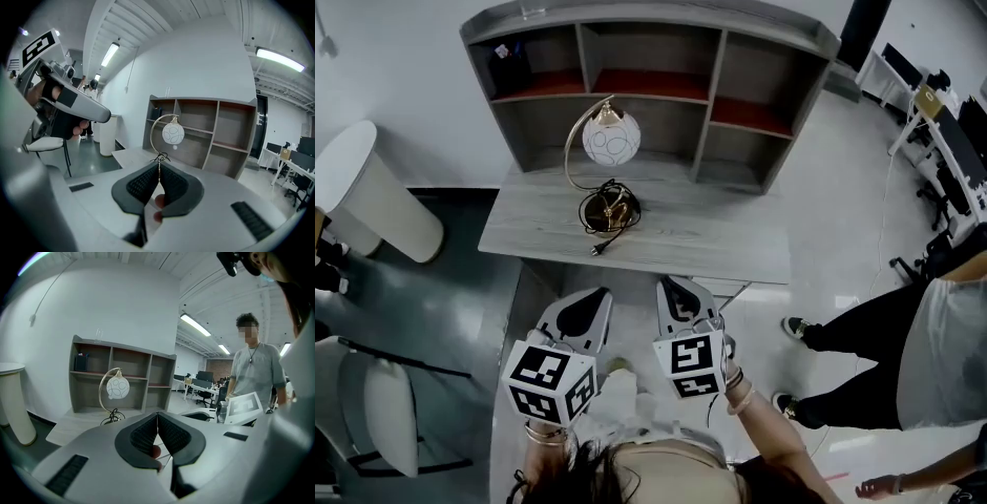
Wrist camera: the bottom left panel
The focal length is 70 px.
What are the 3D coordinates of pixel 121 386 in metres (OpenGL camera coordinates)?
(-0.183, -0.050, -0.365)

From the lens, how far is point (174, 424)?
0.074 m

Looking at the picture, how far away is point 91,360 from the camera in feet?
1.646

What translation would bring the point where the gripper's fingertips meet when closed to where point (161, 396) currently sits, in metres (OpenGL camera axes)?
(0.046, -0.185, -0.735)

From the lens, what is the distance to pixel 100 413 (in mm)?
504

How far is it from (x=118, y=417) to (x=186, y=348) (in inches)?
180.29

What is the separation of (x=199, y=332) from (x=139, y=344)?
2.955 metres

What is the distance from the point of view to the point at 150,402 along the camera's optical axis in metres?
0.803

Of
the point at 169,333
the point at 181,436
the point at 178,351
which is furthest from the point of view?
the point at 178,351

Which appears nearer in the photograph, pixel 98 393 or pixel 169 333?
pixel 98 393

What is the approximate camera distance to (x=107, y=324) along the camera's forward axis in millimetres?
517

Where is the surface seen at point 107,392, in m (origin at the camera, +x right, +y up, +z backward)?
(-0.446, -0.151, -0.601)

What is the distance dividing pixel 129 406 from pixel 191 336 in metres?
3.398

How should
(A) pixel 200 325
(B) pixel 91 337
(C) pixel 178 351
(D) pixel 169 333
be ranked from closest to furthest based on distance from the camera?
(B) pixel 91 337
(D) pixel 169 333
(A) pixel 200 325
(C) pixel 178 351

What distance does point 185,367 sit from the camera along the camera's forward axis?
4170 mm

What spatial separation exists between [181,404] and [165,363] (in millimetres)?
2288

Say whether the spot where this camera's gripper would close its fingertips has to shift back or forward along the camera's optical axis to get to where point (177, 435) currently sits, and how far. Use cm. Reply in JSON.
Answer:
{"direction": "back", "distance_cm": 4.3}

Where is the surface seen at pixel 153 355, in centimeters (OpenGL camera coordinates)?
(-2.2, 17.8, -60.3)

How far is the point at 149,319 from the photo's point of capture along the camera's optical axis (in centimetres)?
66.1

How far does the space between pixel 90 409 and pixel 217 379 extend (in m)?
5.668

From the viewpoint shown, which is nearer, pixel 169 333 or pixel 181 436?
pixel 181 436

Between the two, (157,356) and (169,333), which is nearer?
(157,356)

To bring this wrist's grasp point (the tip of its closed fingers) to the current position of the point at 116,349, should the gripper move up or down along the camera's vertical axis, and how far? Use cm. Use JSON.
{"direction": "up", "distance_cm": 26.5}

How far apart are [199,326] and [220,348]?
9.157ft

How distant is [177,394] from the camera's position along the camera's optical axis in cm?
359.8

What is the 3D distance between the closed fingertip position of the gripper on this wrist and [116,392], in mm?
326

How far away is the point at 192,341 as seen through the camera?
3393 mm
